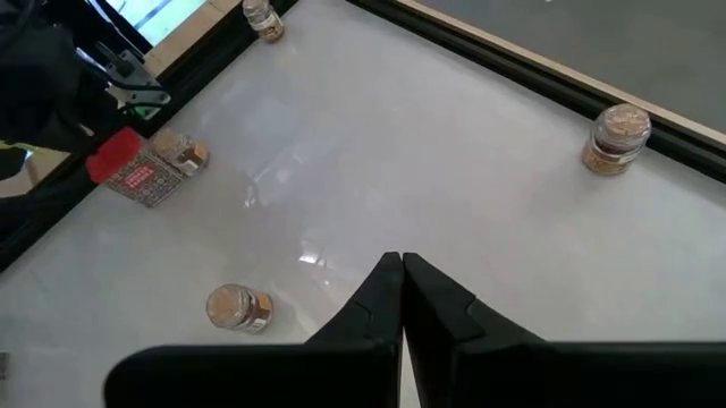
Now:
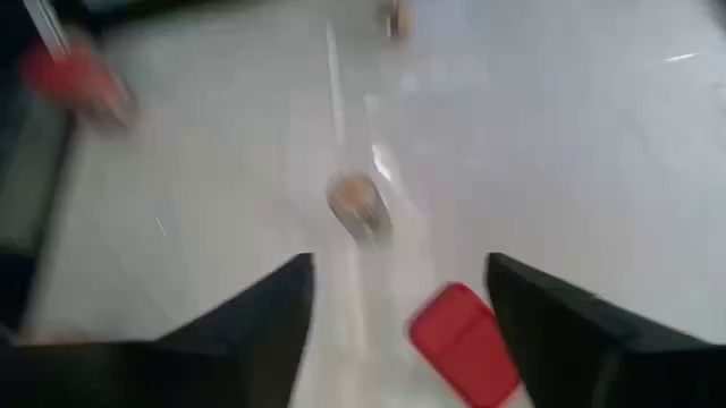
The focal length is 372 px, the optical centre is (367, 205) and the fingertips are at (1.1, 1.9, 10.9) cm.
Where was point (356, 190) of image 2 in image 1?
[226, 298]
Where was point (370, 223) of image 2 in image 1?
[256, 315]
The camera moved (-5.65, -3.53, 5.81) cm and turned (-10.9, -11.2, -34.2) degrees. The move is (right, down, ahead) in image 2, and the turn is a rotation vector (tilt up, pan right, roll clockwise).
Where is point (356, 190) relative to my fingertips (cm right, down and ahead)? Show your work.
Match in image 1: (226, 298)
Lens distortion: small
With the camera's turn undone = (226, 298) rotated by (10.9, 11.2, 34.2) degrees = (296, 158)
Parallax in x = 296 - 356 = -60 px
Pixels from centre = 296 - 367 = -71 px
Depth = (focal length × move right - pixels from centre × move ahead) / parallax = (372 × (-5.65) - (-71) × 5.81) / (-60) = (-2101.8 - (-412.51)) / (-60) = -1689.29 / (-60) = 28.2 cm
Right of the camera = (x - centre x) × depth / focal length = (356 - 367) × 28.2 / 372 = -0.8 cm
Down from the camera = (y - centre y) × depth / focal length = (190 - 205) × 28.2 / 372 = -1.1 cm
Offset = (right, down, depth) - fingertips = (-0.8, -1.1, 28.2) - (1.1, 1.9, 10.9) = (-1.9, -3.0, 17.3) cm
Between the fingers? no
